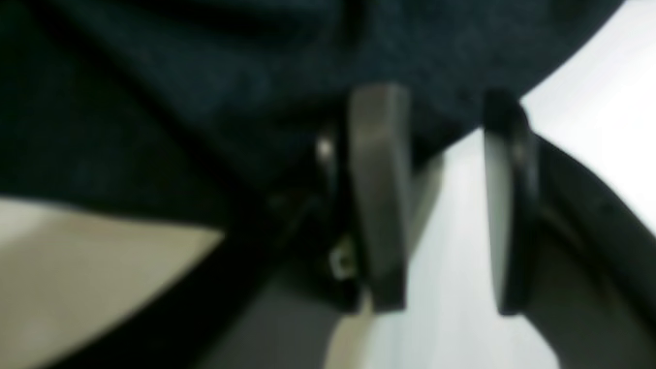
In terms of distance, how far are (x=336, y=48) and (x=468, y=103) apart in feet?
0.100

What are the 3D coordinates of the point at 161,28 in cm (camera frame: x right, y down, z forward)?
(-3.2, -3.2, 11.6)

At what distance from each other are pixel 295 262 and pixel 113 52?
0.065 meters

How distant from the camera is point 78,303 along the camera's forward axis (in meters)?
0.121

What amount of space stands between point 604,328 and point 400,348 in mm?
64

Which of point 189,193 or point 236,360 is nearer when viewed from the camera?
point 236,360

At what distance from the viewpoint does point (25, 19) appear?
118 millimetres

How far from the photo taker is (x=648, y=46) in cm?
11.8

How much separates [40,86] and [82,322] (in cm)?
4.8

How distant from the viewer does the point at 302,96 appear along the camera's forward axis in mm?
114

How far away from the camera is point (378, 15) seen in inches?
4.47

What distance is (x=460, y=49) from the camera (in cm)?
11.3

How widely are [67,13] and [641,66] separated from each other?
12.7 cm

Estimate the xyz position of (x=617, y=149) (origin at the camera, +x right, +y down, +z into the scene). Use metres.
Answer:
(0.071, -0.008, 0.119)

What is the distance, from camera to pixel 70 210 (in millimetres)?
116

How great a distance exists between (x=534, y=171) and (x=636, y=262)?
23 millimetres

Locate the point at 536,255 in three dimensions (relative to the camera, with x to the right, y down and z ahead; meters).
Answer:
(0.033, 0.011, 0.079)

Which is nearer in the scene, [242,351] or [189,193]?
[242,351]

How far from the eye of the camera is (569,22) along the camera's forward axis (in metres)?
0.111

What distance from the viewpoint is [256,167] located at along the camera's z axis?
0.111 m
